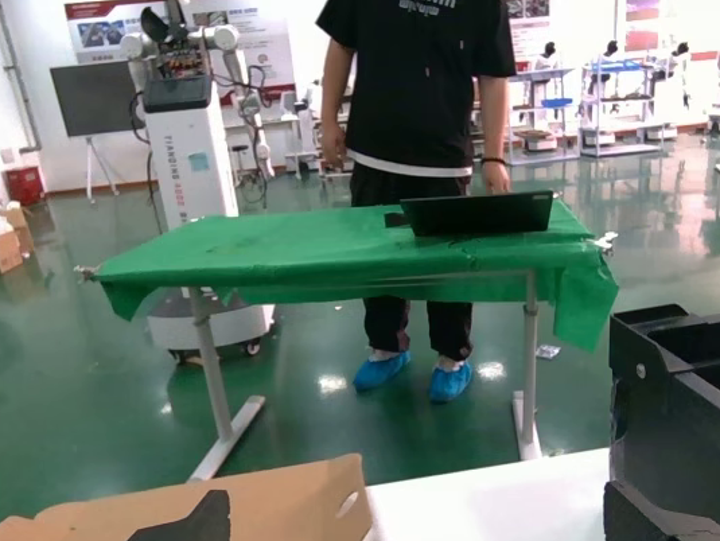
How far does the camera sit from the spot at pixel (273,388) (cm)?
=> The camera is 218.6cm from the spot at pixel (273,388).
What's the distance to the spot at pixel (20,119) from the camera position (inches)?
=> Depth: 243.6in.
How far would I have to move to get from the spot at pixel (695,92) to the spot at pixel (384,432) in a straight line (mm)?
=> 6331mm or so.
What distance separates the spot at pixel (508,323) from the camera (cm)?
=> It's about 251.5cm away.
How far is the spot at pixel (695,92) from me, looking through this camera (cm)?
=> Somewhere near 606.5cm.
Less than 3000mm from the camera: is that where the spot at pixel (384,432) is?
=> Yes
